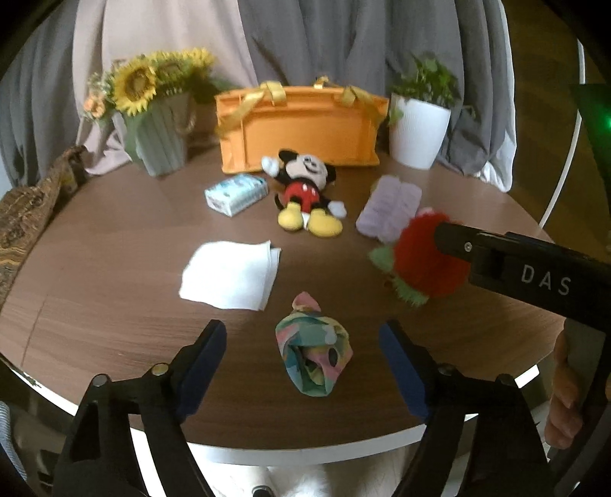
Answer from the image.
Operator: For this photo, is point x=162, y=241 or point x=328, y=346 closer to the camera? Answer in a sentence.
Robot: Measured from the camera, the closer of point x=162, y=241 and point x=328, y=346 is point x=328, y=346.
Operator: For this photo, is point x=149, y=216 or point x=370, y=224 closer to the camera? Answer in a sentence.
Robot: Measured from the camera, the closer of point x=149, y=216 and point x=370, y=224 is point x=370, y=224.
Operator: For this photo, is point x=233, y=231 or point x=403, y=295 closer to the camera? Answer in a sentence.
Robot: Measured from the camera, the closer of point x=233, y=231 and point x=403, y=295 is point x=403, y=295.
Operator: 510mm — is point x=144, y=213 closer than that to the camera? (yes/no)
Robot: Yes.
